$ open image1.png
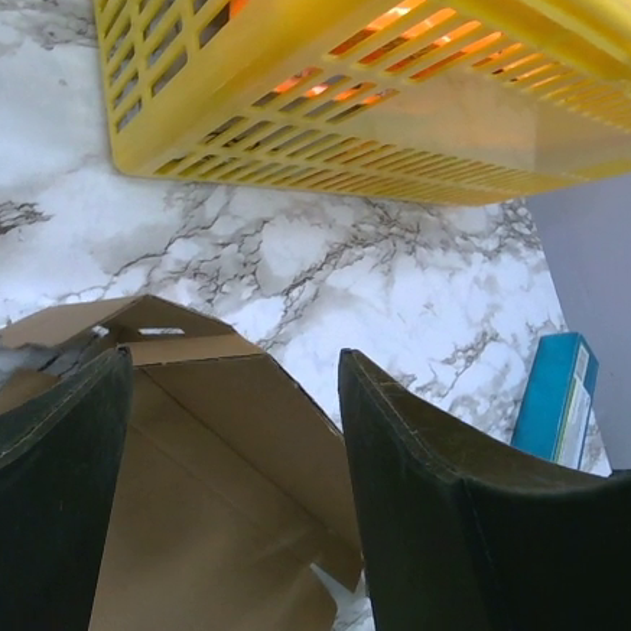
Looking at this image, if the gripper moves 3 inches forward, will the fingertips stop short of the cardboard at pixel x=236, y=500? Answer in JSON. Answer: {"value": false}
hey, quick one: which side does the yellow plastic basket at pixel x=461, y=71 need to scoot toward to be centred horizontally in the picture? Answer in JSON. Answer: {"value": "left"}
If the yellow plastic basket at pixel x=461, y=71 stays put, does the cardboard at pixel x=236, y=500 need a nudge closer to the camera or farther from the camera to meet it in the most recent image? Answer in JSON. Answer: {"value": "closer"}
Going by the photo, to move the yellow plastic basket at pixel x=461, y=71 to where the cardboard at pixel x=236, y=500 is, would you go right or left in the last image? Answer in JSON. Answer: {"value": "left"}
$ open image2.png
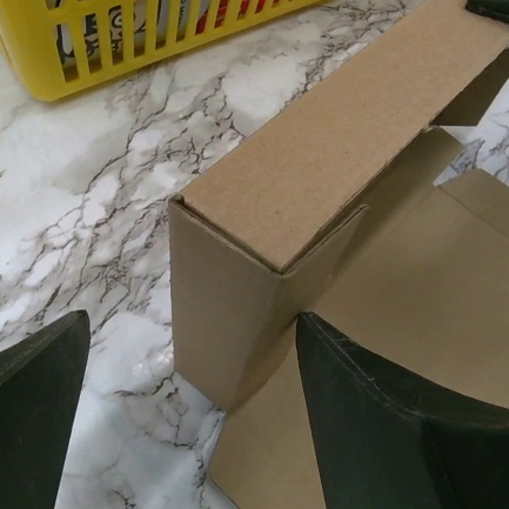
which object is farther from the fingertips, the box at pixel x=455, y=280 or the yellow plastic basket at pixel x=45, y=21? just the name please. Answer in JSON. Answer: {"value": "box"}
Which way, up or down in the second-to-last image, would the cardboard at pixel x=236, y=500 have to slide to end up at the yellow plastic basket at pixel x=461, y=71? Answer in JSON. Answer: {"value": "up"}
